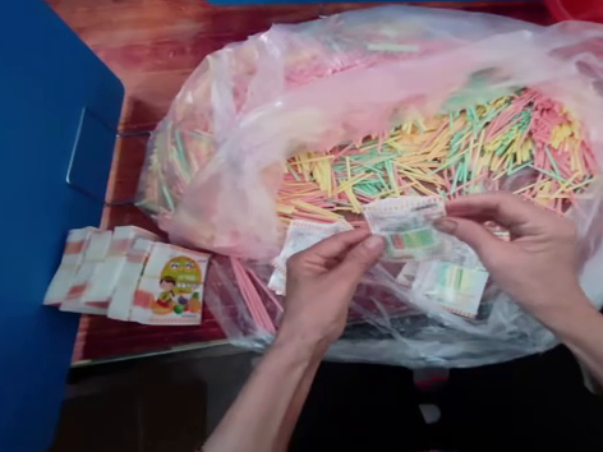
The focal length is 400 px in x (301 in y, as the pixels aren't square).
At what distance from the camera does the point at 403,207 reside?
0.286 metres

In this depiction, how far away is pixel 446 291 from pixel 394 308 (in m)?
0.060

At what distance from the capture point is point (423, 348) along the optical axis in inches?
15.10

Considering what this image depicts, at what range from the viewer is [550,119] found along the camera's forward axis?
44.7 centimetres

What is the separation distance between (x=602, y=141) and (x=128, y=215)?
586 mm

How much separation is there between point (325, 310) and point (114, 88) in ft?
1.750

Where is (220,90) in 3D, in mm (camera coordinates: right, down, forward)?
(-91, -207, 464)

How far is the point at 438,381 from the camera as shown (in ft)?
1.786

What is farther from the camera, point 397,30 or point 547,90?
point 397,30

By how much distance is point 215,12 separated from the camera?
68.5 centimetres

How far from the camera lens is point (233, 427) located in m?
0.302

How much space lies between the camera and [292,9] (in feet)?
2.227

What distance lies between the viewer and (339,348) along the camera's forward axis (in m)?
0.424

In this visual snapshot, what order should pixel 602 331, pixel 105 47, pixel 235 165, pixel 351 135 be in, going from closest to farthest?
pixel 602 331, pixel 235 165, pixel 351 135, pixel 105 47

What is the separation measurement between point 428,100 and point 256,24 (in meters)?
0.408

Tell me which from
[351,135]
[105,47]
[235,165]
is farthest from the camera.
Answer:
[105,47]

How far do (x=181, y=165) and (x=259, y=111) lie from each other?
12.4cm

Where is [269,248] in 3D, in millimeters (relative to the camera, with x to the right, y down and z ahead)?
(-31, 31, 435)

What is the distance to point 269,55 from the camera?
0.473 m

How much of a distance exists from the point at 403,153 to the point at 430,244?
21.5 centimetres

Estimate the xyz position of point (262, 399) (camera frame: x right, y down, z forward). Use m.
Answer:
(-0.025, 0.165, 0.303)
